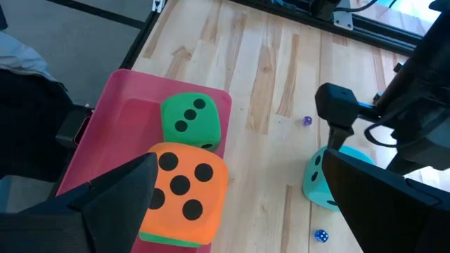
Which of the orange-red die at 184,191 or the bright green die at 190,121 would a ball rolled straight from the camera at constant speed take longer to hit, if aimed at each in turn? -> the bright green die
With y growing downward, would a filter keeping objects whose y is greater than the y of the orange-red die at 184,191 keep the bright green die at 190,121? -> no
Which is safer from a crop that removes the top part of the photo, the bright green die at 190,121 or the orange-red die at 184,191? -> the orange-red die
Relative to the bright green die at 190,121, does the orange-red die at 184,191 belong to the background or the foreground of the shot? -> the foreground
